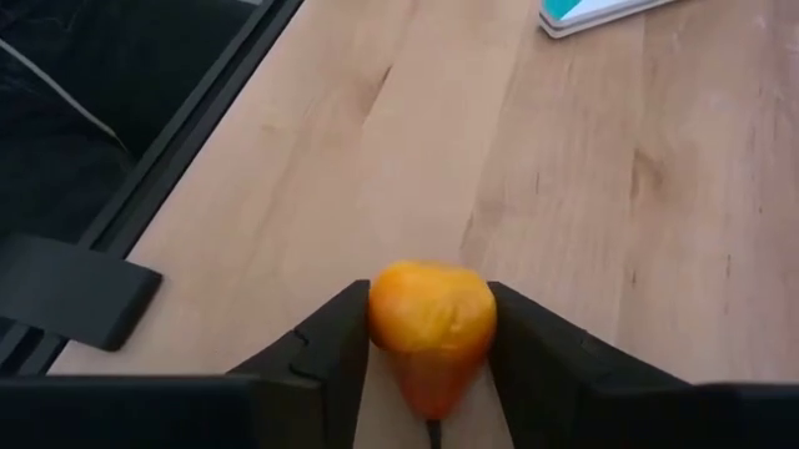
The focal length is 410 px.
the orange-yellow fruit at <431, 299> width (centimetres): 3
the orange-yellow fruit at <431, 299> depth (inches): 4
